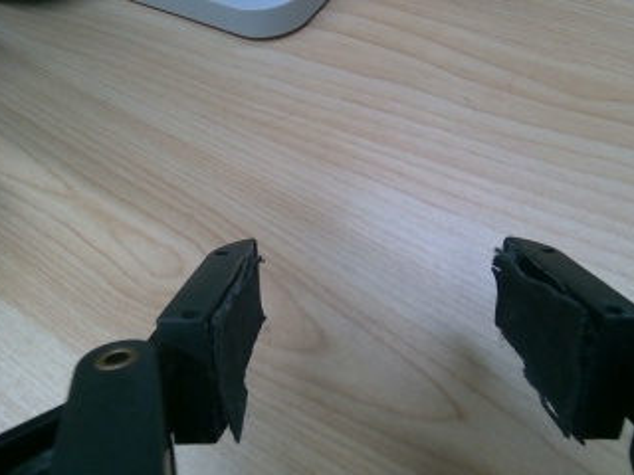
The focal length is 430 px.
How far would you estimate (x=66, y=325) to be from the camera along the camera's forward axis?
130 mm

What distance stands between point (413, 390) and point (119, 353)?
73 mm

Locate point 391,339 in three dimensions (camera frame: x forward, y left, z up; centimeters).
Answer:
(11.7, -2.0, -2.8)

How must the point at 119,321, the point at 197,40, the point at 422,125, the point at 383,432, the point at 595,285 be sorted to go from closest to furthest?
1. the point at 595,285
2. the point at 383,432
3. the point at 119,321
4. the point at 422,125
5. the point at 197,40

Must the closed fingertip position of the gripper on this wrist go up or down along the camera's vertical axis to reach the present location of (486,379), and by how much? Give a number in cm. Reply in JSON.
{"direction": "down", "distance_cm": 3.0}

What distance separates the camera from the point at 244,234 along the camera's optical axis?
5.45 inches

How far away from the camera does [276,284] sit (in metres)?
0.129

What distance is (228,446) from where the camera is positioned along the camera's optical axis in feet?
0.357

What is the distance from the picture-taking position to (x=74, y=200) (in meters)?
0.153

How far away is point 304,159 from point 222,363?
9.4 cm

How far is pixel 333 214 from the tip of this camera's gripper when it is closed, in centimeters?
3.2

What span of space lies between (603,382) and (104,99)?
0.617 feet

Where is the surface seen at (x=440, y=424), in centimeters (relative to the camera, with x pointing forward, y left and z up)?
(10.5, -3.1, -4.7)

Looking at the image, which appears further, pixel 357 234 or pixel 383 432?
pixel 357 234

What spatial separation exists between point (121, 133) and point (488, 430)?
0.158m

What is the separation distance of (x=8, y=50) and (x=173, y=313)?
19.8 centimetres

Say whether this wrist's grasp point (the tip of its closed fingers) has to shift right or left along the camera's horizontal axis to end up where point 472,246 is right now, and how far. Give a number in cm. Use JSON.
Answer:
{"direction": "right", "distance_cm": 3.1}

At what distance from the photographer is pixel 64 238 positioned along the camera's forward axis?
0.479 feet

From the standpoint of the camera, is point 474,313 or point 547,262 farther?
point 474,313

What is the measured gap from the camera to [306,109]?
0.531 ft

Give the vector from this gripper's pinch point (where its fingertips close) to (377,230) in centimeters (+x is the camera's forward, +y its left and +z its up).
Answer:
(2.2, -0.3, 0.9)

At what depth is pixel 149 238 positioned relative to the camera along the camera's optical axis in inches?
5.59

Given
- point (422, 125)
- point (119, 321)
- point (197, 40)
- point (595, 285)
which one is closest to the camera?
point (595, 285)

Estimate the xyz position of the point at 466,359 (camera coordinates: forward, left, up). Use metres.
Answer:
(0.112, -0.040, -0.032)

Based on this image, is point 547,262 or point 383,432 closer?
point 547,262

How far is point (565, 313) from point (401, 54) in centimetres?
13.4

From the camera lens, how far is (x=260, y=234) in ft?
0.452
